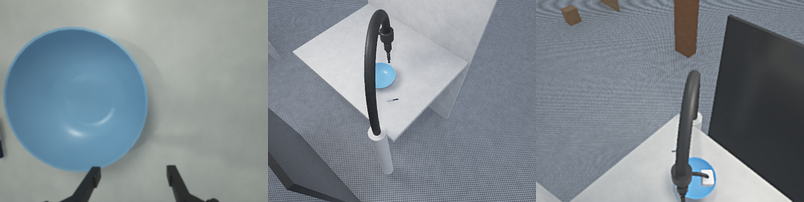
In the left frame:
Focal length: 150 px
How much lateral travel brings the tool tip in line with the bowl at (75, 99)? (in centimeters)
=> From here, 9.5 centimeters left.
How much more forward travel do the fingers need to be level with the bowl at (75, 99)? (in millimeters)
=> I'd say 95 millimeters.
